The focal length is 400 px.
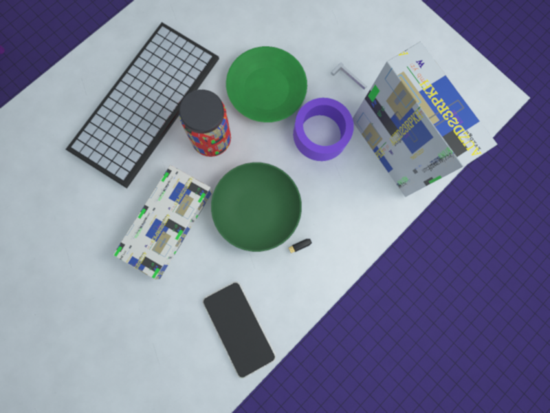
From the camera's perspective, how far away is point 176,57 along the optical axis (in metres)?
0.750

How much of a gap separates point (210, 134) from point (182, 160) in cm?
13.1

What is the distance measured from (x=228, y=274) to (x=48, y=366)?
33.2 cm

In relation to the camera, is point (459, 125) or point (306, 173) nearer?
point (459, 125)

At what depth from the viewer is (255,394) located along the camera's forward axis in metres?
1.330

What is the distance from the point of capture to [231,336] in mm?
679

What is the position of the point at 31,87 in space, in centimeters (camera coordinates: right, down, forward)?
(-45.2, -22.1, 74.6)

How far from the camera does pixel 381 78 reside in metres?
0.587

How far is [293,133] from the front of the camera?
73.5cm

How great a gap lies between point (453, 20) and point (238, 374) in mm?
1574

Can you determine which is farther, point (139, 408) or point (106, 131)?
point (106, 131)

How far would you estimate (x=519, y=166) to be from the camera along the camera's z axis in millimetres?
1500

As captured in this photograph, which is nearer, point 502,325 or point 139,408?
point 139,408

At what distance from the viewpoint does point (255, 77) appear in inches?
30.05

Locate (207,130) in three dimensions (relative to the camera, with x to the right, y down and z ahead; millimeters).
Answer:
(-102, -116, 611)

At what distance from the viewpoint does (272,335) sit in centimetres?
69.0

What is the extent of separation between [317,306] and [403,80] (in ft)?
1.288
